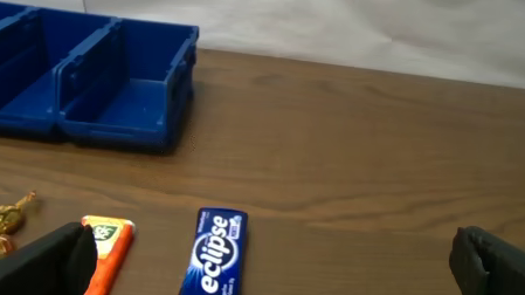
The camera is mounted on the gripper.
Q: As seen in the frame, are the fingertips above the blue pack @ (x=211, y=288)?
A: yes
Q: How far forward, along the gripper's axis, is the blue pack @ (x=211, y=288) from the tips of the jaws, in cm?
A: 8.5
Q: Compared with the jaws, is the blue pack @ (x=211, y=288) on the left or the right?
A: left
